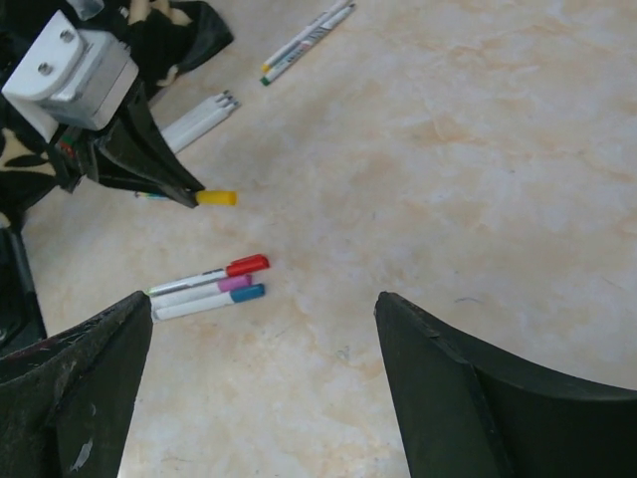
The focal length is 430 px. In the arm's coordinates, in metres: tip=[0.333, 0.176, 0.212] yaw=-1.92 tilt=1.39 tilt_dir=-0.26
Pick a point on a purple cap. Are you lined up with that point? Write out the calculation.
Purple cap: at (242, 281)
Where the gripper would land if lowered straight down: (391, 391)
Gap right in the picture ≈ -0.122 m
Gap up in the picture ≈ 0.104 m
Picture right, in the arm's axes = (cos(yaw), sin(yaw)) = (cos(-1.92), sin(-1.92)) = (-0.342, -0.940)
Picture up, in the arm's axes = (-sin(yaw), cos(yaw)) = (0.940, -0.342)
Move = gap right · picture right + gap up · picture up = -0.122 · (-0.342, -0.940) + 0.104 · (0.940, -0.342) = (0.139, 0.079) m
Goal = tip + move = (0.333, 0.176) + (0.139, 0.079) = (0.472, 0.255) m
Length of the move = √(0.139² + 0.079²) = 0.160 m
Lined up (within 0.02 m)? 0.160 ≥ 0.02, so no
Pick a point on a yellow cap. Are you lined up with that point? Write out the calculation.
Yellow cap: at (218, 198)
Where the gripper would land if lowered straight down: (391, 391)
Gap right in the picture ≈ -0.096 m
Gap up in the picture ≈ 0.134 m
Picture right, in the arm's axes = (cos(yaw), sin(yaw)) = (cos(-1.92), sin(-1.92)) = (-0.342, -0.940)
Picture up, in the arm's axes = (-sin(yaw), cos(yaw)) = (0.940, -0.342)
Move = gap right · picture right + gap up · picture up = -0.096 · (-0.342, -0.940) + 0.134 · (0.940, -0.342) = (0.159, 0.044) m
Goal = tip + move = (0.333, 0.176) + (0.159, 0.044) = (0.492, 0.220) m
Length of the move = √(0.159² + 0.044²) = 0.165 m
Lined up (within 0.02 m)? 0.165 ≥ 0.02, so no
